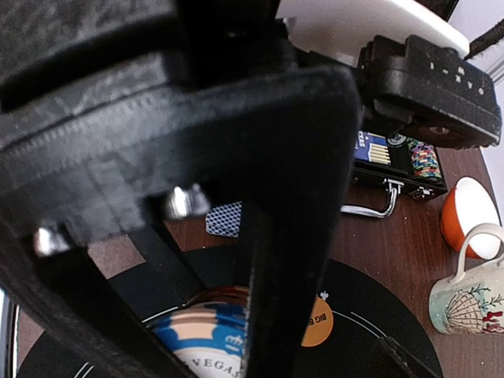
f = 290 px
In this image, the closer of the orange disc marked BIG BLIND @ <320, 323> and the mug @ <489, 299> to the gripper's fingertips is the orange disc marked BIG BLIND.
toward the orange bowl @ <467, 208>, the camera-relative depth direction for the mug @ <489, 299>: farther
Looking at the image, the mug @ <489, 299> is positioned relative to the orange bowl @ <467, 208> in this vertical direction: down.
